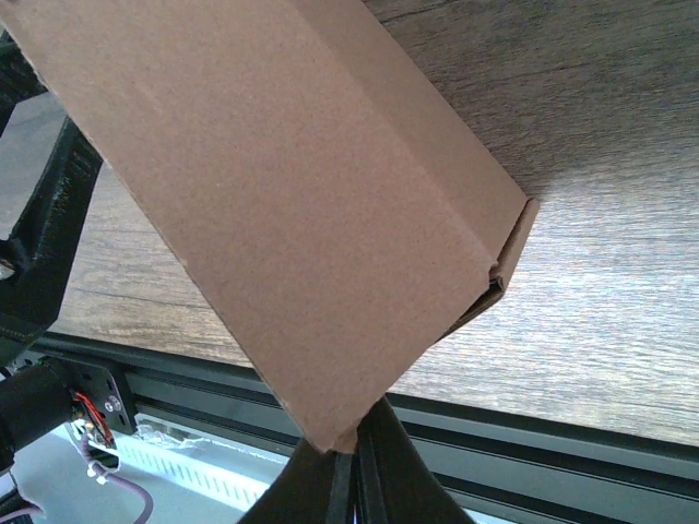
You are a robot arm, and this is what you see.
Which is it for the black frame rail at column 525, row 469 to reach the box at column 339, row 215: farther from the camera, or closer to it?
closer

Which way along the image's horizontal axis does the box at column 339, row 215 need to go to meet the black frame rail at column 525, row 469? Reply with left or right.
right

To avoid the box at column 339, row 215, does the gripper need to move down or up in the image?
down

The black frame rail at column 525, row 469 is the goal: which vertical direction on screen gets the box at column 339, row 215 there?
down

